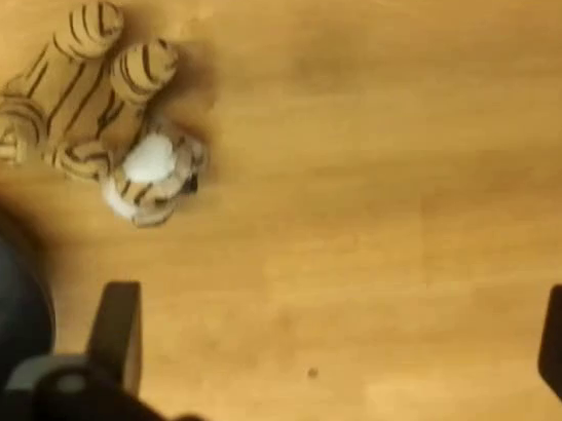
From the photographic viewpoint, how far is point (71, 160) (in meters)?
0.39

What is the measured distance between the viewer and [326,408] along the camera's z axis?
1.961ft

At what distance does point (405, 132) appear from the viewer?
498mm

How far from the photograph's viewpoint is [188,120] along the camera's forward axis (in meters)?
0.48

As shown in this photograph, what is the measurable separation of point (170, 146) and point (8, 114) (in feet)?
0.30

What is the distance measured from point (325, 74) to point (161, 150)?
117mm

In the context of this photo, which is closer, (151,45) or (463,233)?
(151,45)

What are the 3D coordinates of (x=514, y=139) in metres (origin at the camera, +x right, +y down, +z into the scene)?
(0.150, -0.046, 0.510)

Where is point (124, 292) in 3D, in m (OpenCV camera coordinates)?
(-0.031, 0.016, 0.148)

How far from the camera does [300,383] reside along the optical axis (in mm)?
584

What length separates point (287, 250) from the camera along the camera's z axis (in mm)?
528

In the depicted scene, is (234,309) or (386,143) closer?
(386,143)

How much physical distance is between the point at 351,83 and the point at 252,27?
7.2cm

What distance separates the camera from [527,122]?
1.659ft

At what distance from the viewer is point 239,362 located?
22.38 inches

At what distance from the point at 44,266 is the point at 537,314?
361mm

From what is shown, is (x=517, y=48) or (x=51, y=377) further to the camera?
(x=517, y=48)
